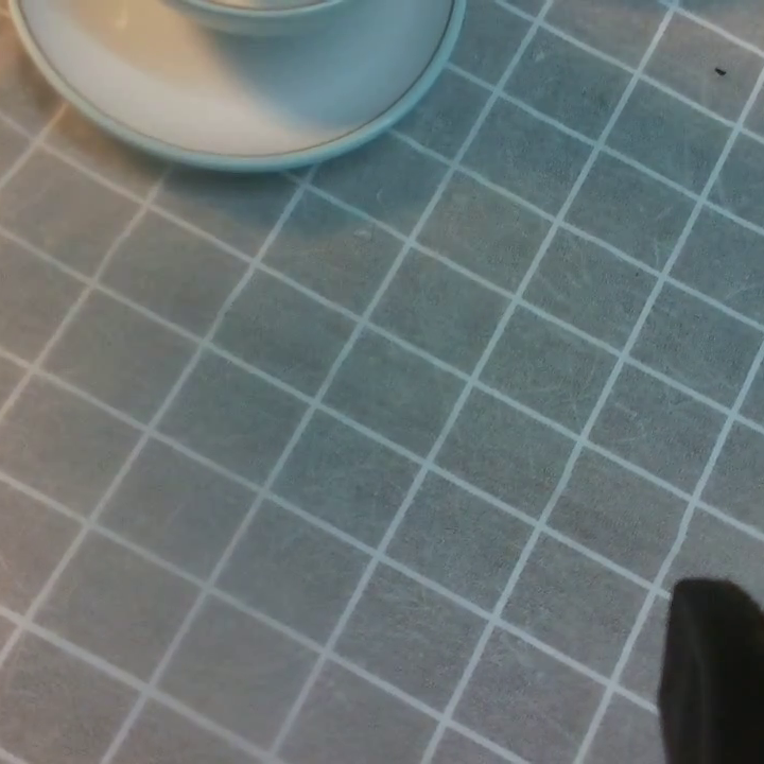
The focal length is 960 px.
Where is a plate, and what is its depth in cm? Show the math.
Location: (232, 123)
Endpoints: (50, 85), (431, 85)
Size in pixels = 431 - 50 = 381 px
Actual size ≈ 14.5 cm
Distance = focal length × actual size / size in pixels = 960 × 14.5 / 381 = 36.5 cm
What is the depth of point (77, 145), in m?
0.380
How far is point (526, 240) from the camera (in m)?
0.394
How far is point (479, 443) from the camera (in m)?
0.372
